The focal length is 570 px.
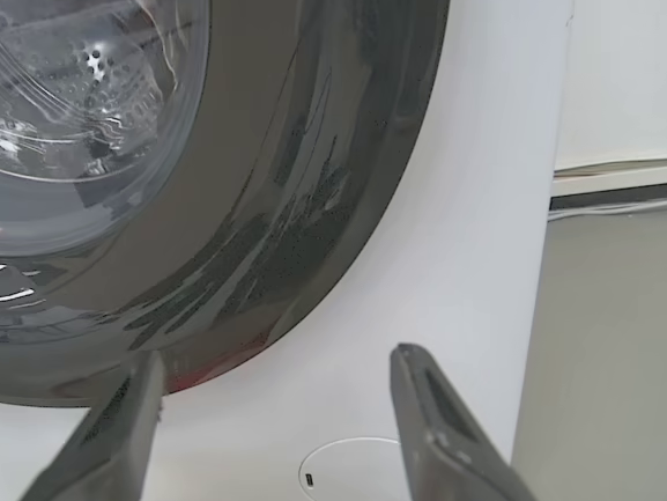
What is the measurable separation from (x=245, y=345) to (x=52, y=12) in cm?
19.5

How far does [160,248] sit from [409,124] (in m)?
0.133

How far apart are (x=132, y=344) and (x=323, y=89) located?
0.170 meters

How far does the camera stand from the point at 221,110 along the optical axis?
23.9cm

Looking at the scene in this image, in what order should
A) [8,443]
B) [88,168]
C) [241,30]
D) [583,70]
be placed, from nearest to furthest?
[241,30]
[88,168]
[8,443]
[583,70]

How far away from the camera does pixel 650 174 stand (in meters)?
0.855

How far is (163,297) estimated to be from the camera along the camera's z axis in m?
0.282

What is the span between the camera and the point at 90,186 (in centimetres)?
28.6

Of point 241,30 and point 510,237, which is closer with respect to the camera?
point 241,30

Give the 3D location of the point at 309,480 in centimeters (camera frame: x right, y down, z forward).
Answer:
(-1.8, 17.4, 42.1)

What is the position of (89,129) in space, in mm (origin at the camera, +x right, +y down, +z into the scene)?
(-127, -63, 285)

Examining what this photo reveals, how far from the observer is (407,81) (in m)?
0.220

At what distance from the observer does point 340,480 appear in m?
0.418

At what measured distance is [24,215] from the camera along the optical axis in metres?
0.293

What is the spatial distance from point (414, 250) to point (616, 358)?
42.6cm

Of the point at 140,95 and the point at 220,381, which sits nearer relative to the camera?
the point at 140,95

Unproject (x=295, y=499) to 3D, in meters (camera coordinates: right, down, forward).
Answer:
(-0.030, 0.195, 0.434)

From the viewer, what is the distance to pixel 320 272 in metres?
0.270

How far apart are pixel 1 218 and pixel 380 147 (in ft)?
0.695

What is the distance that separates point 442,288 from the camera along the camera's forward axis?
12.57 inches

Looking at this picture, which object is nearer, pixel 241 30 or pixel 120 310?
pixel 241 30

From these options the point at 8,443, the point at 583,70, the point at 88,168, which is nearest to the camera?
the point at 88,168

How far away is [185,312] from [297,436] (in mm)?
154
